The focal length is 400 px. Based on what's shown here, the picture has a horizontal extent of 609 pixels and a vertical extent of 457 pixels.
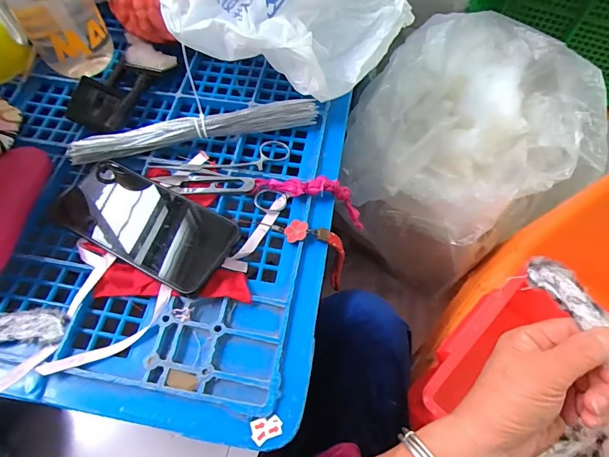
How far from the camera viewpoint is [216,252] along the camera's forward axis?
35.5 centimetres

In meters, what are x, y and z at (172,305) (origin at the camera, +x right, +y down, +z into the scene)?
(-0.112, 0.065, 0.337)

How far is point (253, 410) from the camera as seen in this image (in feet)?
1.003

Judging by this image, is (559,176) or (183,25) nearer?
(183,25)

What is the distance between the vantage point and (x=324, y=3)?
0.436 meters

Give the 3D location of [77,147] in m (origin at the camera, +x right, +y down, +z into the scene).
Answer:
(-0.226, -0.081, 0.398)

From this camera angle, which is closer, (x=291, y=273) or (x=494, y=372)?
(x=494, y=372)

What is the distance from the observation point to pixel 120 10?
1.523 ft

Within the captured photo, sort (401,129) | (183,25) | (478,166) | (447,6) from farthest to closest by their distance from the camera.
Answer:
(447,6) → (478,166) → (401,129) → (183,25)

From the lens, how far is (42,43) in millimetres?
412

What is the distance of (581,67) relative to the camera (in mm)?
669

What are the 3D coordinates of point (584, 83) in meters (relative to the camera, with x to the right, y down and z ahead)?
(0.466, -0.241, 0.666)

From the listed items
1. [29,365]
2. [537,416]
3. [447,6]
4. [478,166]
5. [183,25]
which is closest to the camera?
[537,416]

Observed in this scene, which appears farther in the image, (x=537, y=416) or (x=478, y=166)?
(x=478, y=166)

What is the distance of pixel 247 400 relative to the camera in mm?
311

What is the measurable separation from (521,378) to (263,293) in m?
0.207

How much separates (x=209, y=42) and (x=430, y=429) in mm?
390

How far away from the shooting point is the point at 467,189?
1.972ft

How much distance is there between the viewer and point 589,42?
1029 millimetres

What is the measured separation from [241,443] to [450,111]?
0.610 metres

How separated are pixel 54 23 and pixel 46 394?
1.223 ft

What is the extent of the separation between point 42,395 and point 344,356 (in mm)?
248

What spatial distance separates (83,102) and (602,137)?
73.1cm
